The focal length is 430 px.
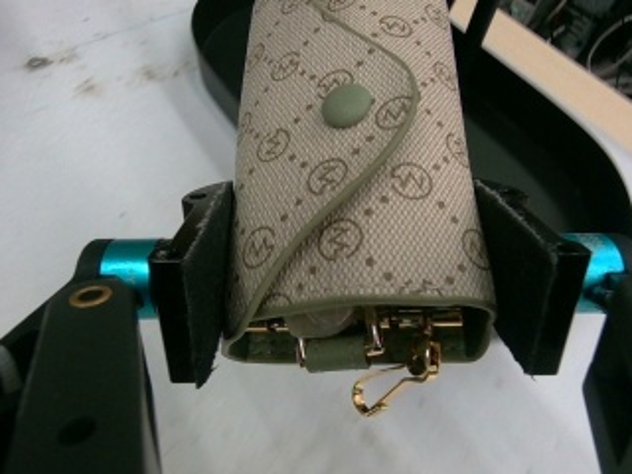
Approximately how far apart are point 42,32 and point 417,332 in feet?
1.092

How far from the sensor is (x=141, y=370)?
57 mm

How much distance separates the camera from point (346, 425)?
177 mm

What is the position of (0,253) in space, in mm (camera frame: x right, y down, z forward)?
(-153, 8, 207)

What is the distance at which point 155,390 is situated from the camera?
17.9cm

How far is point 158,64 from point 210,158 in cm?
9.2

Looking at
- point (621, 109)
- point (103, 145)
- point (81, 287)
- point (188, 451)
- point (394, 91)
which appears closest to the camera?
point (81, 287)

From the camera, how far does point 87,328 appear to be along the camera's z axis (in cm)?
6.3

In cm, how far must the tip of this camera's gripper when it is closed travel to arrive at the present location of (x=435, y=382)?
10.6

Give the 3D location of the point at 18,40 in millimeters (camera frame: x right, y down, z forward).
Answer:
(-202, -133, 288)

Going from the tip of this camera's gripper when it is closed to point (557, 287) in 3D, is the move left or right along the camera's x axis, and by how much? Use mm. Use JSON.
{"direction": "right", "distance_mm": 34}

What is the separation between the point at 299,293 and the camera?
0.283ft

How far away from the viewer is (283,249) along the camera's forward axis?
9.0cm

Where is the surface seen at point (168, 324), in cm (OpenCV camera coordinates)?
(-2.7, 1.6, 7.8)

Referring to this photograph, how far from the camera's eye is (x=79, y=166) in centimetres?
23.7

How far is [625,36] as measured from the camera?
121.2 centimetres

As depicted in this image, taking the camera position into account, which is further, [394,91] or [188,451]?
[188,451]

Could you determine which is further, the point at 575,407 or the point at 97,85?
the point at 97,85

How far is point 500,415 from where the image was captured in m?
0.184

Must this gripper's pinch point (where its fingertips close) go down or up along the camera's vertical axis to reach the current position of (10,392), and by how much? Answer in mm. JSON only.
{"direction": "down", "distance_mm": 17}

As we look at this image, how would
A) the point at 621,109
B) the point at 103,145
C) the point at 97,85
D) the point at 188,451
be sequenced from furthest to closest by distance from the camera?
the point at 621,109
the point at 97,85
the point at 103,145
the point at 188,451

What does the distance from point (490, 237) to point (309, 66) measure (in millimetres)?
60

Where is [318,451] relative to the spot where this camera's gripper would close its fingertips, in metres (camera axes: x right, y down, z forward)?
(-0.007, 0.080, 0.059)

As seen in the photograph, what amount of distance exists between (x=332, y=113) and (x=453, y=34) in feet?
0.737

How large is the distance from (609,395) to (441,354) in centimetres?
3.3

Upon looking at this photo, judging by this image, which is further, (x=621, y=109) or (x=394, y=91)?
(x=621, y=109)

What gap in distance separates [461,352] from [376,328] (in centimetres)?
2.1
